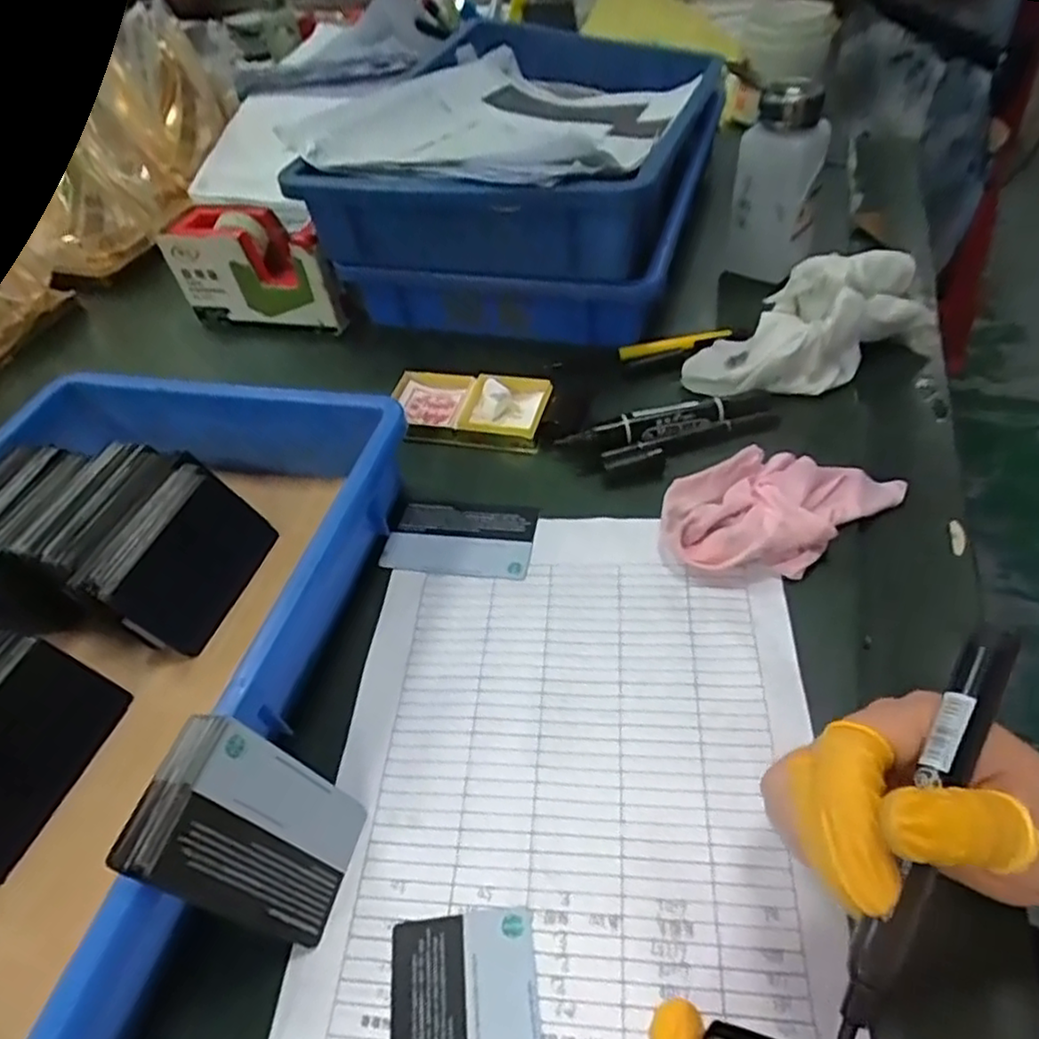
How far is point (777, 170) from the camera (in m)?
0.466
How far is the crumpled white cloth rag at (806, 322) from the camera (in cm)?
45.5
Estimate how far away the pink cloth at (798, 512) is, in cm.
37.5
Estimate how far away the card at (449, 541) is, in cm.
39.6
